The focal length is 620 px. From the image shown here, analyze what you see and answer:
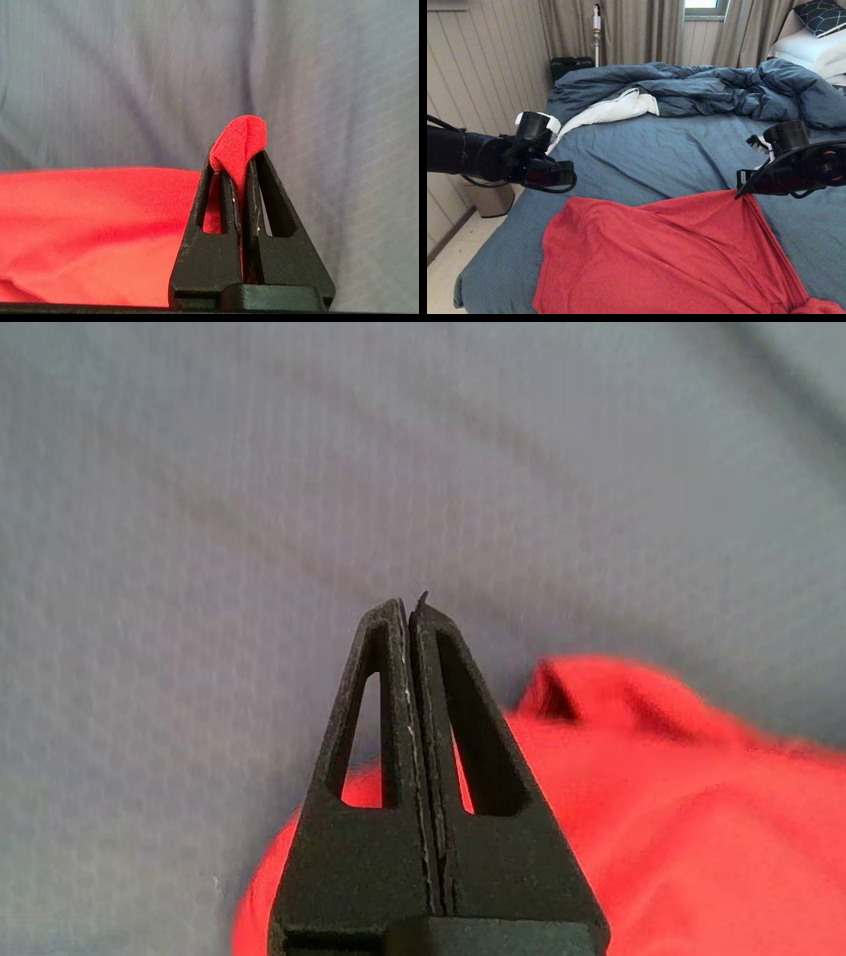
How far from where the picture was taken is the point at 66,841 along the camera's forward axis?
187 millimetres

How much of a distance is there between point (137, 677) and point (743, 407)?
0.846 feet

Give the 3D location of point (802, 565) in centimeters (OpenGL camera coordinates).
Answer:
(14.7, 2.9, -26.0)

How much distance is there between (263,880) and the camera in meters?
0.197

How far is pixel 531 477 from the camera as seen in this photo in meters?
0.238

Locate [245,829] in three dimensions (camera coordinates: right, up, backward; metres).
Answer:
(-0.059, -0.063, -0.198)

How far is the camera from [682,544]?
249 mm

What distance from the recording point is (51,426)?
0.200 meters

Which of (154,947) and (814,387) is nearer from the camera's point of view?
(154,947)

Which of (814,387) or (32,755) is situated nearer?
(32,755)

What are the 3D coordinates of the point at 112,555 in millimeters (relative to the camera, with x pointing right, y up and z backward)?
(-106, 29, -199)

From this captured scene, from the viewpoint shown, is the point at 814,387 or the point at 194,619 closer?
the point at 194,619

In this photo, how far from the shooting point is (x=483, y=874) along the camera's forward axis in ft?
0.250

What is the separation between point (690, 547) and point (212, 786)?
7.80 inches

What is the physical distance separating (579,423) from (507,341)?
42mm

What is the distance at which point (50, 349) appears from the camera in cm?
20.4

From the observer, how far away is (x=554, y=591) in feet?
0.773

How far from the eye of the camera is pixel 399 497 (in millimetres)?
225

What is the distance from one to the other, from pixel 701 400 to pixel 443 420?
0.356 ft

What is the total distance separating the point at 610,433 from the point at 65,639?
0.701ft

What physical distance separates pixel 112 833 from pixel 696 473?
0.251 m
